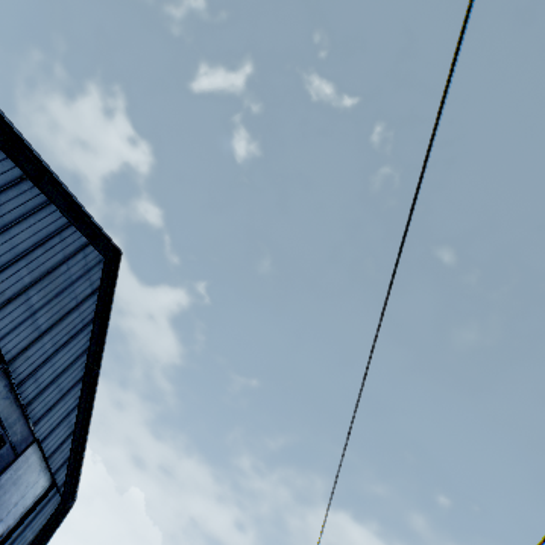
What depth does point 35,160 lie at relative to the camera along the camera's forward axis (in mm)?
14559

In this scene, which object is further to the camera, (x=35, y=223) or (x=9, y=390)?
(x=9, y=390)

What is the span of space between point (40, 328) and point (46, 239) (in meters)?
3.60

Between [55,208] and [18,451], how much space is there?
997 centimetres

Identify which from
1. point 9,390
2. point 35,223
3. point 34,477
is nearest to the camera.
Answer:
point 35,223

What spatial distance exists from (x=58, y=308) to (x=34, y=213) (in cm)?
430

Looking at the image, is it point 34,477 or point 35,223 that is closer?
point 35,223

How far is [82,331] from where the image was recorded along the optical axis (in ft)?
64.6

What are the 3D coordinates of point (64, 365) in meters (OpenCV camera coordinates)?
(-9.01, 3.92, 19.23)

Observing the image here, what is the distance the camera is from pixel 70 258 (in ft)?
57.8

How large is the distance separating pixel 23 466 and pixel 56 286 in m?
8.04

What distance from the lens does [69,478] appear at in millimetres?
22194

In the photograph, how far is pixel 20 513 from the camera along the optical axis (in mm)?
19519

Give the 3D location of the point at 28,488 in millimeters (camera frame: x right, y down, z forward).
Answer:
(-10822, 9366, 19467)

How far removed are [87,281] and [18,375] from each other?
449 cm

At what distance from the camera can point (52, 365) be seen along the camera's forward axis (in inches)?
729

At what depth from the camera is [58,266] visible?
17.1 m

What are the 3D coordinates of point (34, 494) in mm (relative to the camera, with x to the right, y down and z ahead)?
(-10820, 9865, 19988)

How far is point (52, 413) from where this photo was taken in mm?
19462

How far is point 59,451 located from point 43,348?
6.15 meters

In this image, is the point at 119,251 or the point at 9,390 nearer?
the point at 9,390

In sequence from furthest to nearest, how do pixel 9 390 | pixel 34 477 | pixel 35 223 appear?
1. pixel 34 477
2. pixel 9 390
3. pixel 35 223

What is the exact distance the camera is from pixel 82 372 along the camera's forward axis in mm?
20581
